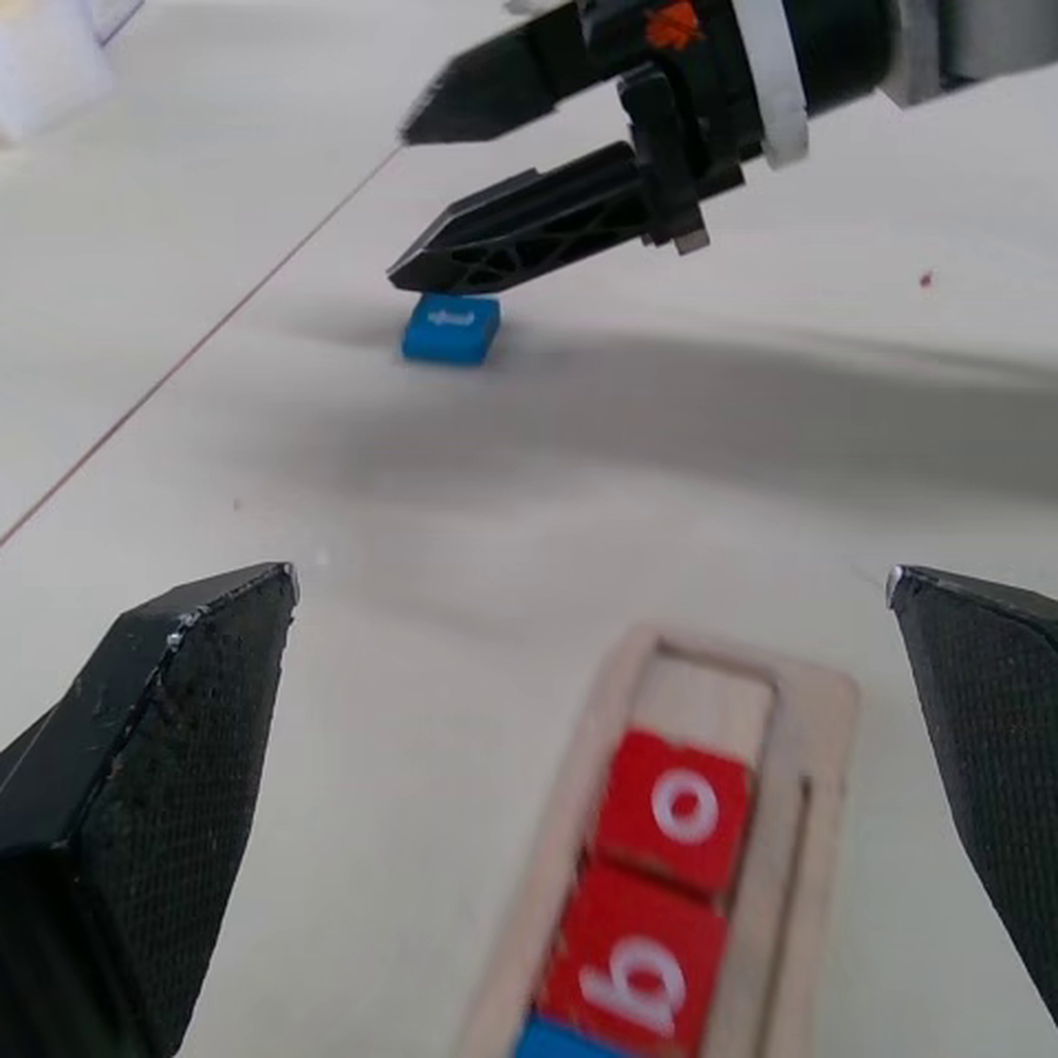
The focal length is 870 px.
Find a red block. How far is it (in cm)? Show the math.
Position in the image: (631, 975)
Opposite edges: (559, 935), (710, 995)
Size in pixels = sqrt((710 - 559)^2 + (995 - 935)^2) = 162 px
Physical size ≈ 3.0 cm
Distance from the camera = focal length * physical size / size in pixels = 870 * 3.0 / 162 = 16.1 cm
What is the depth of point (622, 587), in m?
0.237
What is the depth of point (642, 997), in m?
0.160
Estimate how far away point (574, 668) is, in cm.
22.1
